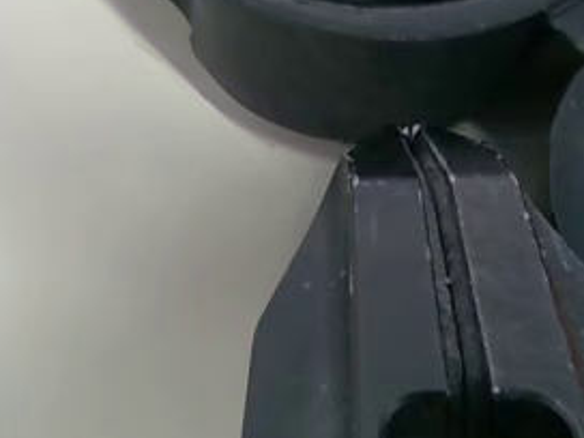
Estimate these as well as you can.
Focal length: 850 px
| distant one of the surface at column 460, row 396, the surface at column 507, row 74 | the surface at column 507, row 74 |
| the surface at column 507, row 74 to the surface at column 460, row 396 straight line | 45 millimeters |
| distance camera to the surface at column 1, row 340 | 99 millimeters |
| the surface at column 7, row 91 depth estimate | 115 millimeters |
| proximity winner the surface at column 411, row 65 vs the surface at column 501, row 305 | the surface at column 501, row 305 |
| camera depth of the surface at column 441, row 142 | 82 millimeters |
